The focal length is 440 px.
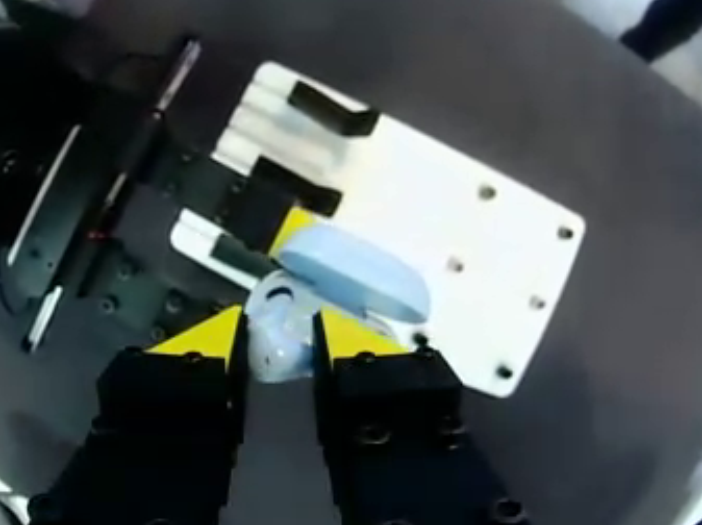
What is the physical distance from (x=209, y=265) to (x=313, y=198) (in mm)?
94

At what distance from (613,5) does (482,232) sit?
4.219ft

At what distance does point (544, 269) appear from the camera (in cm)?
33.1

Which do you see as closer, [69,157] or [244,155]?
[69,157]

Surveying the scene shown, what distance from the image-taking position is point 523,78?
0.326m

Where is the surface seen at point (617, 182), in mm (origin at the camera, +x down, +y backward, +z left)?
(-56, -340, -240)

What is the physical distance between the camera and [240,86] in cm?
30.5

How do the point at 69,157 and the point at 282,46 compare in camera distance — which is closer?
the point at 69,157

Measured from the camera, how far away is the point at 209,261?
313 millimetres

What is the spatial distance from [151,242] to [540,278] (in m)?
0.302

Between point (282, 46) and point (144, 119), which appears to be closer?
point (144, 119)

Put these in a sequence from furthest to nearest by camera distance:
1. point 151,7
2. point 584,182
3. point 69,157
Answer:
point 584,182 → point 151,7 → point 69,157

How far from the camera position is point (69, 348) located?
30.9 centimetres

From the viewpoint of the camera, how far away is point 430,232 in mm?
322

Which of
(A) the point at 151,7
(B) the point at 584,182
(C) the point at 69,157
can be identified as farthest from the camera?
(B) the point at 584,182

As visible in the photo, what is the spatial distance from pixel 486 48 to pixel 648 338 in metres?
0.313

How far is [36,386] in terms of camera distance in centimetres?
30.8

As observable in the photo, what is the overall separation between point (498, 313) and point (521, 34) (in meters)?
0.233

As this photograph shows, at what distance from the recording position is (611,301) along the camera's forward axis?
34.7 cm

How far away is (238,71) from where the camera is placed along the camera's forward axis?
0.304 metres

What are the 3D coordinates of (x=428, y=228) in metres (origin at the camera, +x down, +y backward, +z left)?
(-0.024, -0.321, -0.056)

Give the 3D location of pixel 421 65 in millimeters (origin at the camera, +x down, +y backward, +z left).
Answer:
(-150, -317, -58)

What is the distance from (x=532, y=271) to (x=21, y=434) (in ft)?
1.539
